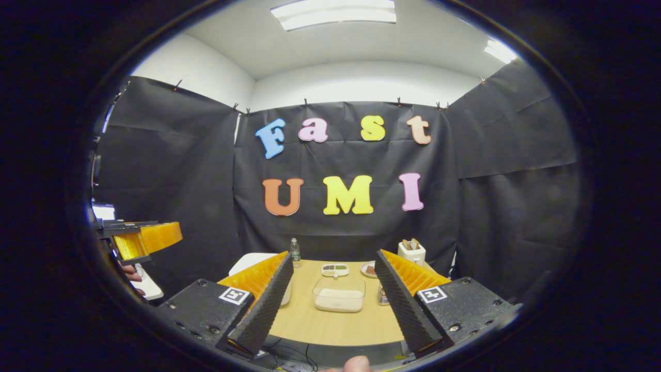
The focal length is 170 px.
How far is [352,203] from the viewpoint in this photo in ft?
3.94

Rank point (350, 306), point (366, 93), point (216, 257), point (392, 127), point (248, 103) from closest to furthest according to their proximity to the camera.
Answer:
point (350, 306) → point (216, 257) → point (392, 127) → point (366, 93) → point (248, 103)

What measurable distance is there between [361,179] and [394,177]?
26.2cm

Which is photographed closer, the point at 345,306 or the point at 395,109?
the point at 345,306

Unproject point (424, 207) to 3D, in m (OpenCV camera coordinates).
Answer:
(0.719, 0.161, 1.148)

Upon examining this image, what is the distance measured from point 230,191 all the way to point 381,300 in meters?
1.25

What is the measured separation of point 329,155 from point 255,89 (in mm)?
1656

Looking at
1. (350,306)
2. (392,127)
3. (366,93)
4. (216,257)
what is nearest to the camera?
(350,306)

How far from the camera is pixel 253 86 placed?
5.491 feet

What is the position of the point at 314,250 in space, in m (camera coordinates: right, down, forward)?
(-0.132, 0.509, 1.154)

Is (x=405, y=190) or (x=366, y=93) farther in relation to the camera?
(x=366, y=93)

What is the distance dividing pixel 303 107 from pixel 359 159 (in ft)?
2.37

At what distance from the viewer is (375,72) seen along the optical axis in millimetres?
1498

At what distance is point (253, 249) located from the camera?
1.15 m

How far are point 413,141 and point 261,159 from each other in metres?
1.25

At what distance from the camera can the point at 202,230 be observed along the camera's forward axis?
94.7 cm

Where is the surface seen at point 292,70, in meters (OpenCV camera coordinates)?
(-0.544, -1.840, 1.643)

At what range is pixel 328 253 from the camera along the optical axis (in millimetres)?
1146

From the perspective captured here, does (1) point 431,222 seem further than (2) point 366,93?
No

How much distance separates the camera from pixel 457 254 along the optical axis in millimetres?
1018

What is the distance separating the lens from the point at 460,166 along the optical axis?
3.588 ft

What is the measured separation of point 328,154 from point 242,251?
1133mm

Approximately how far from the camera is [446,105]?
1.28m
